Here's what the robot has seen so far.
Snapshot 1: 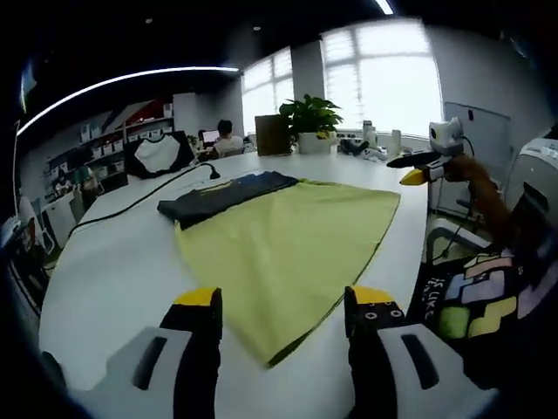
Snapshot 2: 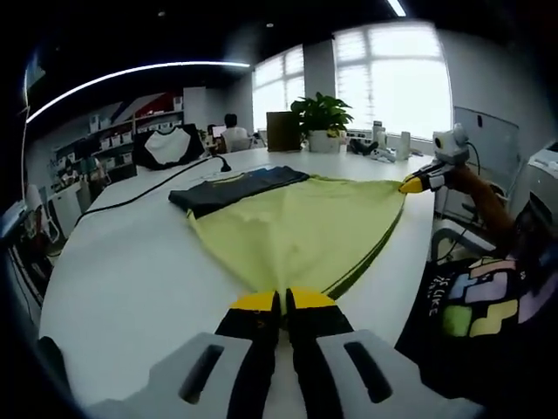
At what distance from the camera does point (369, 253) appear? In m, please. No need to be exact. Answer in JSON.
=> {"value_m": 0.18}
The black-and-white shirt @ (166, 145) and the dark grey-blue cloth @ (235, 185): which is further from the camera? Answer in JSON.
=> {"value": "black-and-white shirt"}
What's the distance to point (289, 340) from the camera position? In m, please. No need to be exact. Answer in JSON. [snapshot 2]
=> {"value_m": 0.10}
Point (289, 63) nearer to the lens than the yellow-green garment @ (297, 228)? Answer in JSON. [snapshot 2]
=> {"value": false}
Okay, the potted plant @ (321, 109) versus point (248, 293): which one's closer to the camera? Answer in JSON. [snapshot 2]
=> {"value": "point (248, 293)"}
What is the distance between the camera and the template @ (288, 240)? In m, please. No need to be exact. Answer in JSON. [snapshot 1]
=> {"value_m": 0.22}
